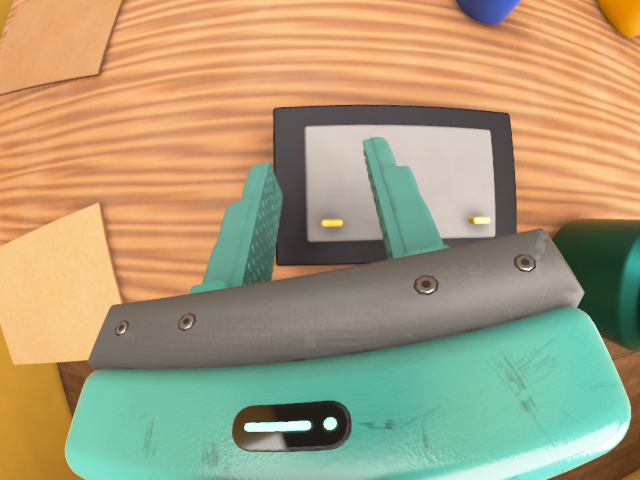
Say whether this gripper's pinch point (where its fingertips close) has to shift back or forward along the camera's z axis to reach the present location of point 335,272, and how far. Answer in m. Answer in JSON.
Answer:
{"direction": "back", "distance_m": 0.081}

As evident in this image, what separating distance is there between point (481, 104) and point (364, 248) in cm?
16.1

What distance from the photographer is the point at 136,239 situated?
25.2cm

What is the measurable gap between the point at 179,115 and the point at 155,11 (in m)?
0.123

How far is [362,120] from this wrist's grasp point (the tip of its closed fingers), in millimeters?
66

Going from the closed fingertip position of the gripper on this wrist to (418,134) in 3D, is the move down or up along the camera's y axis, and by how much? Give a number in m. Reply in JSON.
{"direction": "up", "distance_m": 0.031}

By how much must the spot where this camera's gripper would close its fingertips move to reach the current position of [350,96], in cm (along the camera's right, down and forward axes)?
(2.3, -7.8, 9.0)

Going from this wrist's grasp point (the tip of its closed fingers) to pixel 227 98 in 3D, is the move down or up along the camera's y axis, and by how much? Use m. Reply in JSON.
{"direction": "up", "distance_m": 0.080}

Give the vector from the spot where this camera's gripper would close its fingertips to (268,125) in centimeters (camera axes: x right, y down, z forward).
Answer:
(-4.0, -5.5, 9.4)

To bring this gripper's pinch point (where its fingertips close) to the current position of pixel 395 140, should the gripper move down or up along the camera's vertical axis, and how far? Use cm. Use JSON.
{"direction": "up", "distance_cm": 2.7}

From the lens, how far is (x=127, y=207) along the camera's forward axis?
25.1 cm

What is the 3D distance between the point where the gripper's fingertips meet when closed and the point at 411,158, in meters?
0.070

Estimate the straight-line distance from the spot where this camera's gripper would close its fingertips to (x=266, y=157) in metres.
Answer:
0.108

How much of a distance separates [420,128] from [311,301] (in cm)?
16.1

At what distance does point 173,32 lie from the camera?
24.0 centimetres

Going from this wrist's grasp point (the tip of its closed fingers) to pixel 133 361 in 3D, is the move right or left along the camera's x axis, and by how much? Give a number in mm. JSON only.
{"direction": "left", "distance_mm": 41}

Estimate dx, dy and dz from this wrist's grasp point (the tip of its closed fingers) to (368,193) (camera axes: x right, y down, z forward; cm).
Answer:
(2.8, 0.5, 4.3)

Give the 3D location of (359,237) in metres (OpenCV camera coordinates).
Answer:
(0.023, -0.001, 0.194)

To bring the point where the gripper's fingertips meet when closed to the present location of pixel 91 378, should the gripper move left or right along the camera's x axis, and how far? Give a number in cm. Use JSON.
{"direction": "left", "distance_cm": 5.3}

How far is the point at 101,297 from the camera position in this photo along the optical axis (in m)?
0.251
